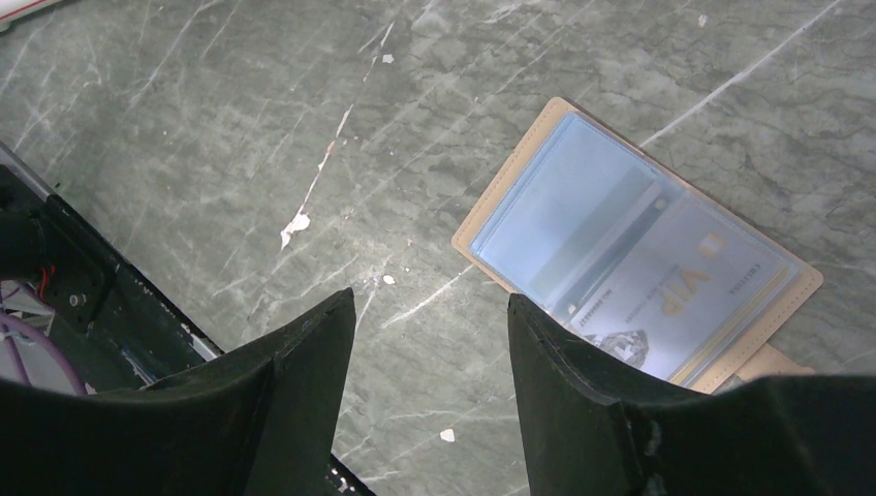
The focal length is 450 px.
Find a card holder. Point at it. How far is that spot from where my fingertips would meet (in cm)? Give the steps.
Where the fingertips would meet: pixel (428, 302), depth ≈ 14.9 cm
Card holder: pixel (570, 217), depth ≈ 24.4 cm
Ahead = object depth − fingertip depth = 24.4 − 14.9 = 9.5 cm
Right of the fingertips ≈ 7.3 cm
Down from the fingertips ≈ -3.4 cm
Straight-line distance = √(ahead² + right² + down²) = √(9.5² + 7.3² + (-3.4)²) = 12.5 cm
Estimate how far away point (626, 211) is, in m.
0.232
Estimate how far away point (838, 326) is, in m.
0.210
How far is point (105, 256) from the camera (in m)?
0.395
